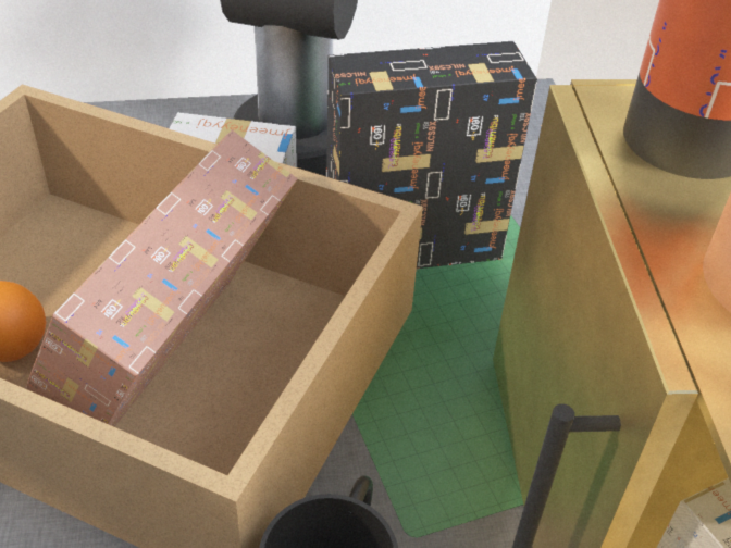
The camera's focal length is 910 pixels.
Input: Along the viewing direction, how far away is the box located at (x=435, y=138) in mm? Digits only.
Output: 749
Input: What depth would a depth sensor at the camera report for the mug located at (x=331, y=522) in mm? Digits only.
Output: 595
Input: Quick one: depth of the spot at pixel (x=352, y=537) in mm? Digits only.
Output: 603
Input: What distance is the spot at pixel (x=396, y=525) from the camera at in mm? Digits only.
Output: 658
Input: Tell me the distance from the camera to the spot at pixel (x=541, y=314). Give it in mm. Digits only.
Output: 615
Input: Identify whichever of the spot at pixel (x=401, y=257) and the spot at pixel (x=351, y=498) lies farther from the camera.
Output: spot at pixel (x=401, y=257)
Input: Tell me the distance from the viewpoint to the spot at pixel (x=54, y=443). Give it in mm. Digits only.
Output: 584
Input: How much distance separates the camera from the spot at pixel (x=565, y=294) in mm? Digits only.
Output: 559
